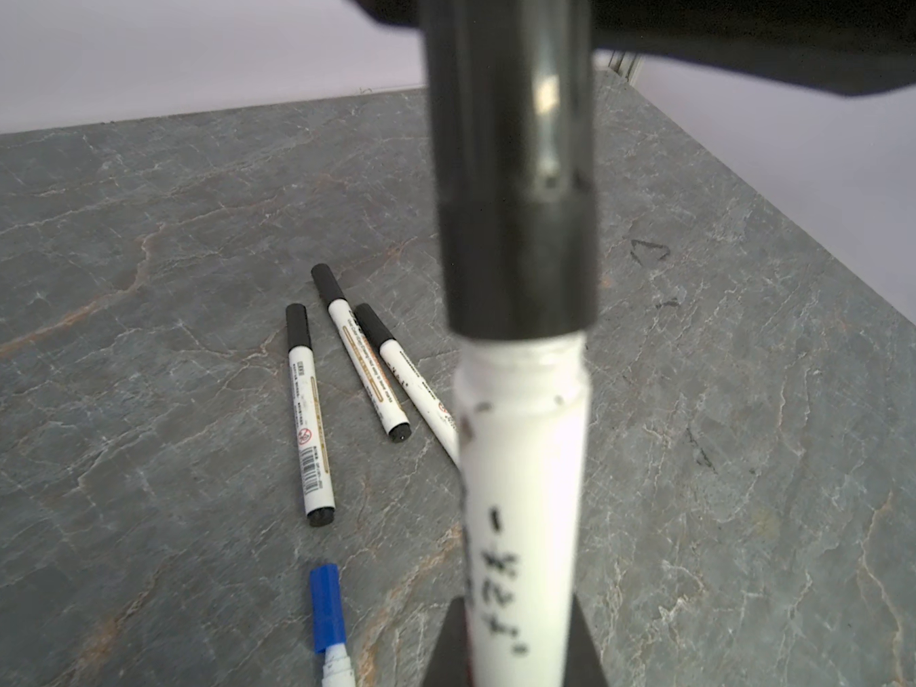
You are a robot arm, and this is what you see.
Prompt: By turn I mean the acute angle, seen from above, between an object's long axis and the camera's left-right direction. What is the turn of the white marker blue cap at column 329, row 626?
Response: 74 deg.

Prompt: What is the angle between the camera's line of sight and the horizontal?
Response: 51 deg.

